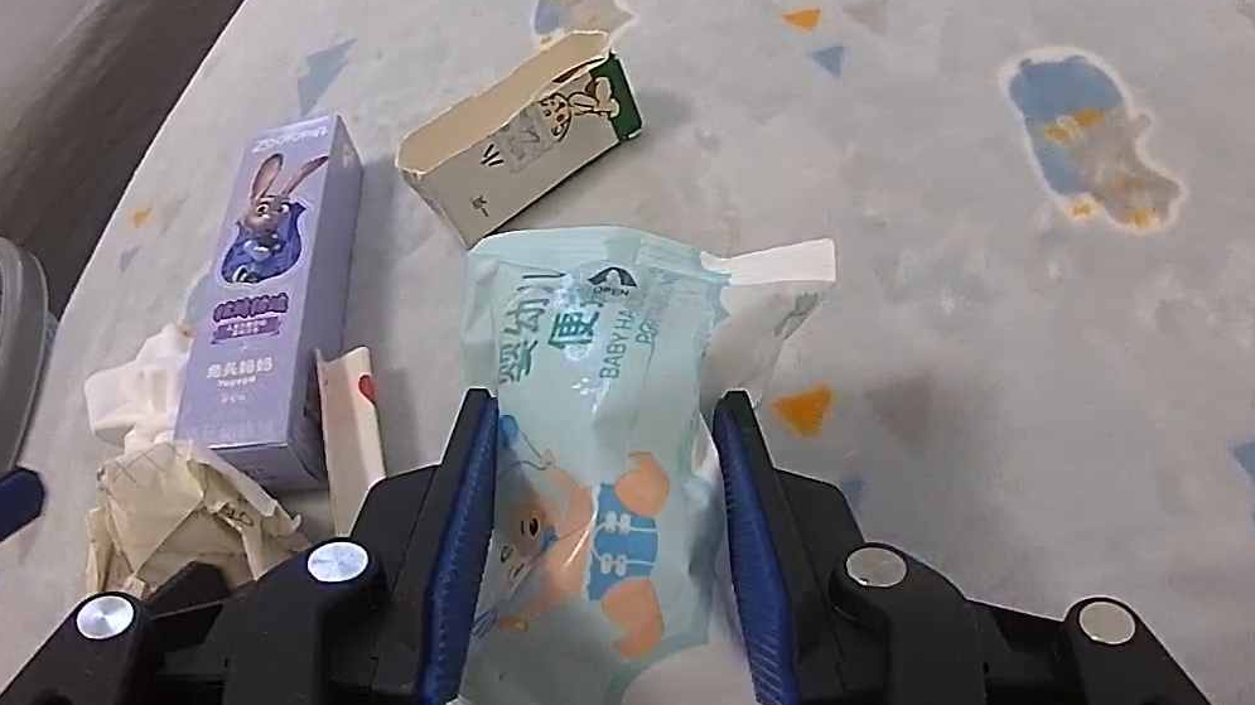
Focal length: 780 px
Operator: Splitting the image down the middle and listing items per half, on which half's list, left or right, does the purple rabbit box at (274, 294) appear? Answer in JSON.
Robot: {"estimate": "left"}
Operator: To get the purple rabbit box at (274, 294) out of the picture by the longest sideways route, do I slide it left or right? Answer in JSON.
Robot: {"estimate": "right"}
